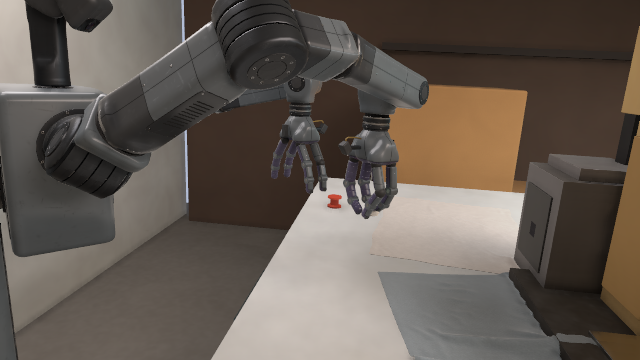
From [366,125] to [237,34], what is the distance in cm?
46.7

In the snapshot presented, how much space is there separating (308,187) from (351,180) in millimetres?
170

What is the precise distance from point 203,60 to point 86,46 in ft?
7.35

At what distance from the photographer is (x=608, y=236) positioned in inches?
40.13

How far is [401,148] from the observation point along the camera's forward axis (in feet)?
7.68

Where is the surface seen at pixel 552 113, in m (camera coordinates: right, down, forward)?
(1.652, -0.473, 3.102)

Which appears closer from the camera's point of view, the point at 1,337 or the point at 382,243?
the point at 1,337

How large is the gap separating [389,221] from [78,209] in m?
1.06

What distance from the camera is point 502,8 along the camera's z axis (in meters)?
2.99

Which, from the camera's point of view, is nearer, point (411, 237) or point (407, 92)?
point (407, 92)

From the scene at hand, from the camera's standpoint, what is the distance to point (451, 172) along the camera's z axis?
2333mm

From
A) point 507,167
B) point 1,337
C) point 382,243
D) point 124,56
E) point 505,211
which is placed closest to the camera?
point 1,337

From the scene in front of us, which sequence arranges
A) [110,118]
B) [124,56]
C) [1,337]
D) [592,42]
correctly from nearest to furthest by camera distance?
[110,118], [1,337], [124,56], [592,42]

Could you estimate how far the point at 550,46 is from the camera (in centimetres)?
300.6

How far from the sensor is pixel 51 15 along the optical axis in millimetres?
787

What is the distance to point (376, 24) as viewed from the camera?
3.13 metres

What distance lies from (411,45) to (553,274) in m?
2.33

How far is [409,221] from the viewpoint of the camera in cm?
160.7

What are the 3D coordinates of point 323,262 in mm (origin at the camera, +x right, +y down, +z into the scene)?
(10, 231, 1223)

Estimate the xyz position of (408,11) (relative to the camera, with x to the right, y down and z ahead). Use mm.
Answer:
(624, -1188, 3079)

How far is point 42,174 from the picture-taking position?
0.74 metres

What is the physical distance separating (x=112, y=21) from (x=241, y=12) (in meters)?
2.49

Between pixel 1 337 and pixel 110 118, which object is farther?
pixel 1 337
